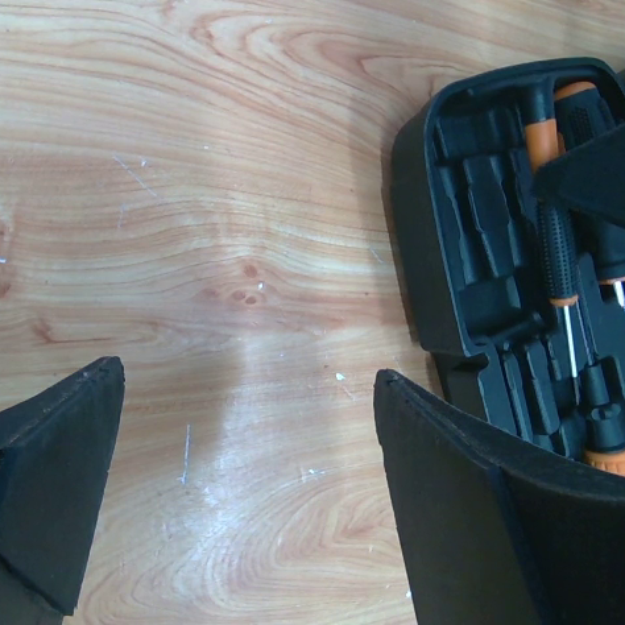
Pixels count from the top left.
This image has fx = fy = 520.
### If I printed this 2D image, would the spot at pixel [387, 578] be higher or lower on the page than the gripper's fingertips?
In the 2D image, the spot at pixel [387, 578] appears lower than the gripper's fingertips.

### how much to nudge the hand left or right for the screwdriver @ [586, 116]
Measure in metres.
Should be 0.155 metres to the right.

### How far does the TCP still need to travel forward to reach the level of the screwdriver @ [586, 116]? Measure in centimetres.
Something like 14.5 centimetres.

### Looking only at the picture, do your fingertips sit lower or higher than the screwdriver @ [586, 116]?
In the picture, the fingertips appear lower than the screwdriver @ [586, 116].

